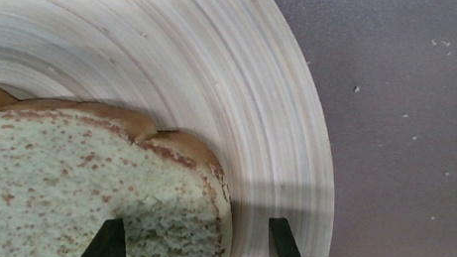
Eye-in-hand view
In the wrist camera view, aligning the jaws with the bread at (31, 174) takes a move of six centimetres left and three centimetres up.
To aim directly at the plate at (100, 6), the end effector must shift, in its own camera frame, up.
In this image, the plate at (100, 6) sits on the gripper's left.
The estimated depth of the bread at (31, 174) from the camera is fifteen centimetres.
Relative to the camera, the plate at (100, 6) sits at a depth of fifteen centimetres.
